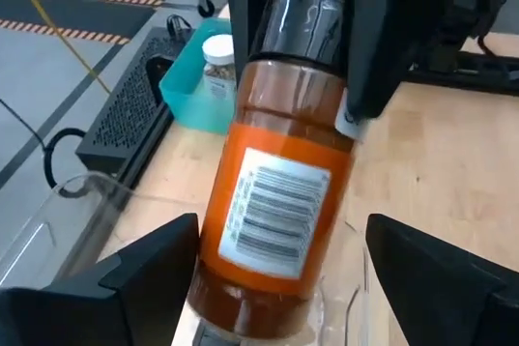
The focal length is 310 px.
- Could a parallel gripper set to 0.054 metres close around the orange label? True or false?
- true
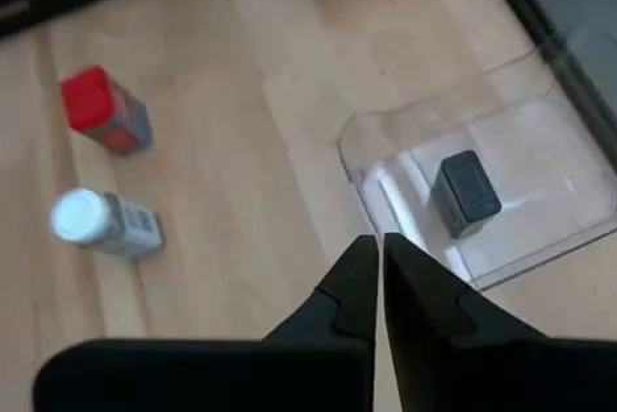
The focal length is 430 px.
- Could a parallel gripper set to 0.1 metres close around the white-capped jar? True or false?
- true
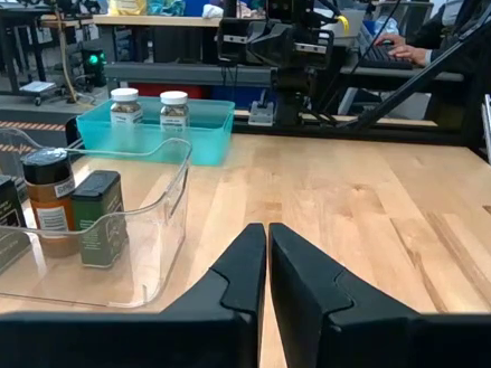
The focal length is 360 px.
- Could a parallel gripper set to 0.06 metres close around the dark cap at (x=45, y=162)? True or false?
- true
